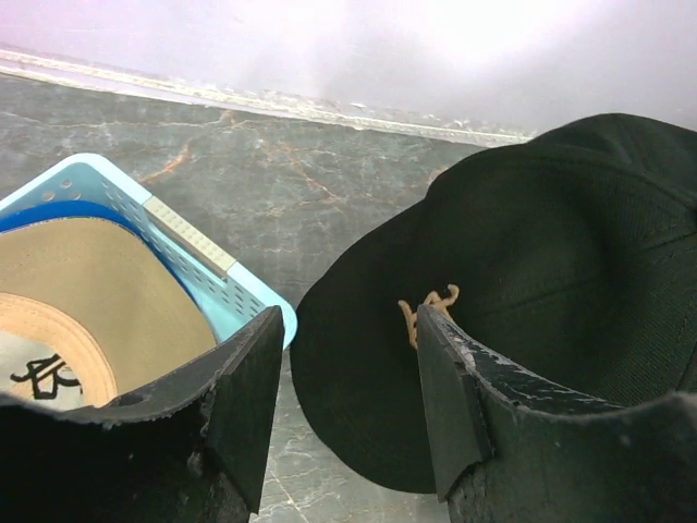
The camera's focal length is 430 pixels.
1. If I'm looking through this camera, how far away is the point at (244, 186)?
417 millimetres
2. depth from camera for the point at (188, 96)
440 millimetres
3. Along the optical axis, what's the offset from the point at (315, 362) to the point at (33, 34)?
117 millimetres
